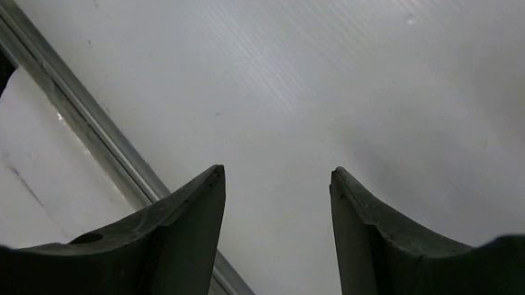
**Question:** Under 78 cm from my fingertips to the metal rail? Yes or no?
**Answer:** Yes.

